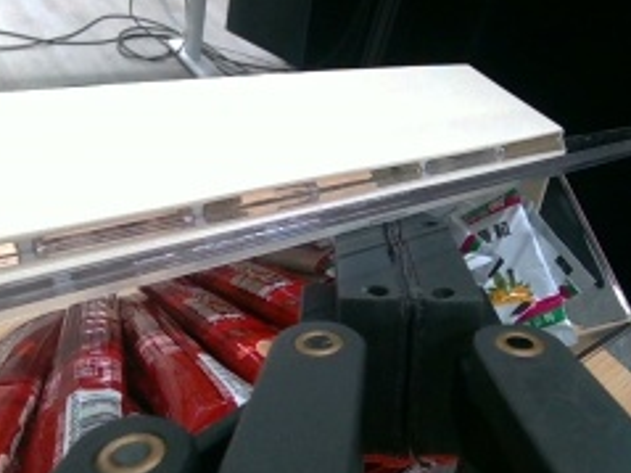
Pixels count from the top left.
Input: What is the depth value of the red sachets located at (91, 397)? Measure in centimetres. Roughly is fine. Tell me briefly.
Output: 13 cm or so.
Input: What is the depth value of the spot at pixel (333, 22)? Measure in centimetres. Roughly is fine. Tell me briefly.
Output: 173 cm or so.
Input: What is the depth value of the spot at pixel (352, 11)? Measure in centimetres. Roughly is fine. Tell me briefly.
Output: 173 cm or so.
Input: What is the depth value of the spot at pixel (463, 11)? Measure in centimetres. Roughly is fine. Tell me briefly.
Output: 140 cm or so.
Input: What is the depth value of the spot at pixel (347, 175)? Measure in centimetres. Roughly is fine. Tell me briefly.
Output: 20 cm or so.
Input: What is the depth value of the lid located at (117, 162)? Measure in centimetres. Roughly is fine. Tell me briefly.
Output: 17 cm or so.
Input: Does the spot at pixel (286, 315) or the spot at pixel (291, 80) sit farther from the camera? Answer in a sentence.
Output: The spot at pixel (291, 80) is more distant.
